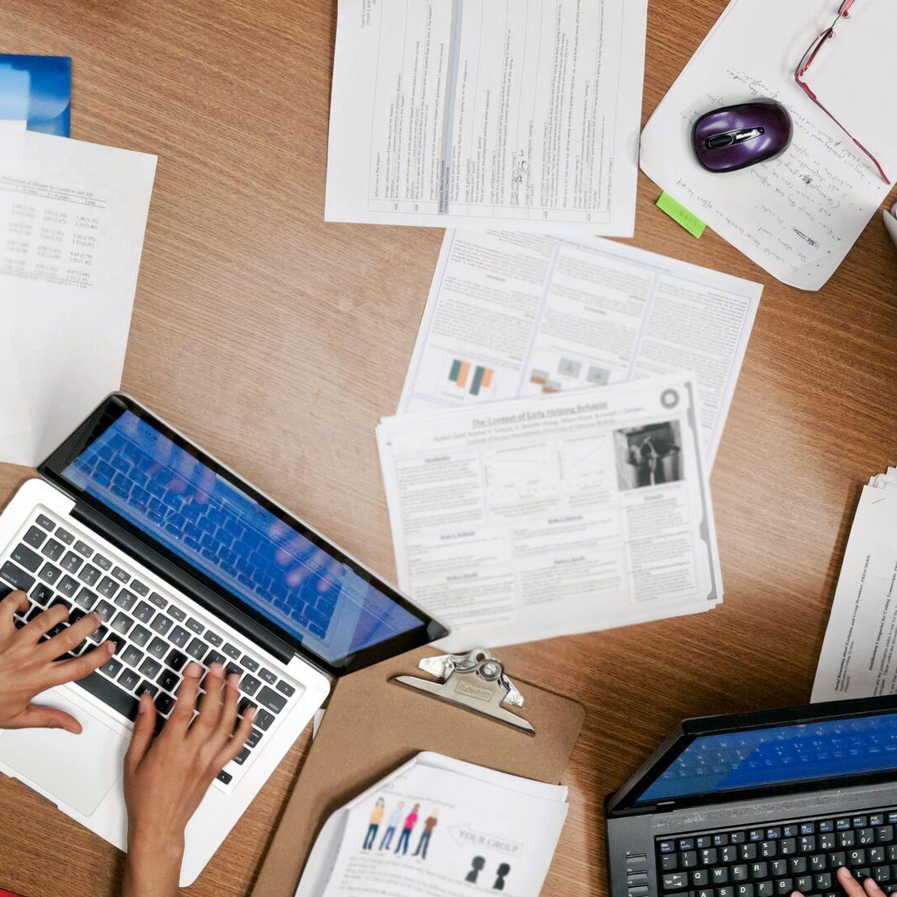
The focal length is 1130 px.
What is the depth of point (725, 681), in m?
0.99
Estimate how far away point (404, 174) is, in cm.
95.5
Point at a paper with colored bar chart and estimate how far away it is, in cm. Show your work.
Location: (575, 323)
Endpoints: (422, 320), (750, 325)
Apparent size = sqrt((750 - 422)^2 + (325 - 320)^2) = 328 px
Physical size: about 28.0 cm
Depth = focal length * physical size / apparent size = 1130 * 28.0 / 328 = 96.5 cm
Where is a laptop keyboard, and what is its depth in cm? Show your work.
Location: (130, 628)
Endpoints: (9, 551), (276, 717)
Apparent size = sqrt((276 - 9)^2 + (717 - 551)^2) = 314 px
Physical size: about 26.4 cm
Depth = focal length * physical size / apparent size = 1130 * 26.4 / 314 = 95.0 cm
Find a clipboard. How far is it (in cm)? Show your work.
Location: (398, 737)
Endpoints: (273, 830), (564, 696)
Apparent size = sqrt((564 - 273)^2 + (830 - 696)^2) = 320 px
Physical size: about 27.1 cm
Depth = focal length * physical size / apparent size = 1130 * 27.1 / 320 = 95.7 cm
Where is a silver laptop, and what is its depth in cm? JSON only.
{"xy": [165, 610], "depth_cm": 94.8}
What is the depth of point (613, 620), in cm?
97.8
